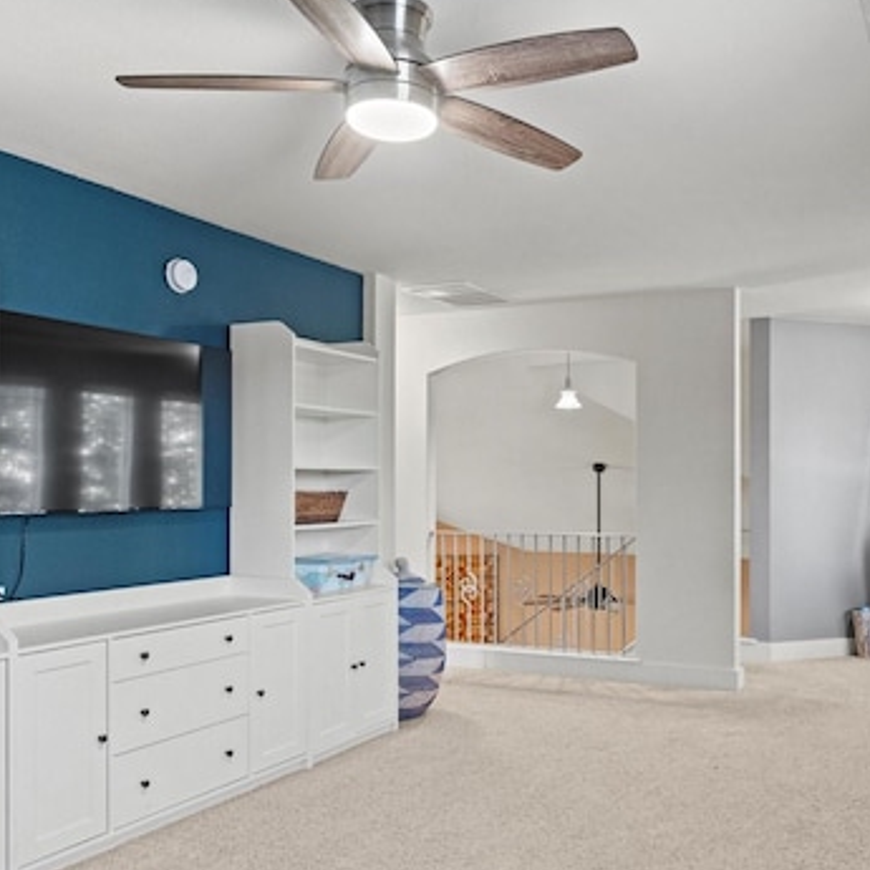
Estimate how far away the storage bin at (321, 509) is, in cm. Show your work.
Endpoints: (294, 507), (344, 507)
Real span ≈ 24.8 cm
Apparent span = 344 − 294 = 50 px
Focal length ≈ 1020 px
Depth = focal length × real span ÷ apparent span = 1020 × 24.8 ÷ 50 = 505.9 cm
